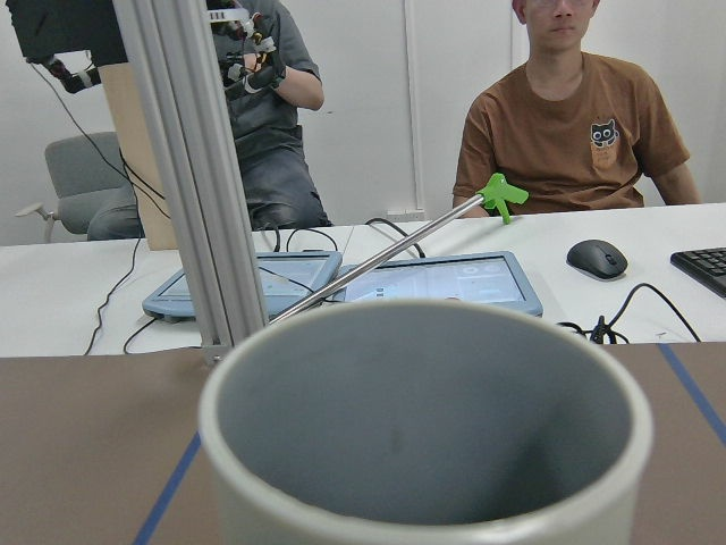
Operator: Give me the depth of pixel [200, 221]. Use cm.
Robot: It's about 45.9 cm away.
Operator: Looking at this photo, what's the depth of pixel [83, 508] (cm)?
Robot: Pixel [83, 508] sits about 37.2 cm away.
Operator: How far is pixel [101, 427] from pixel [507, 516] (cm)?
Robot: Approximately 41.5 cm.
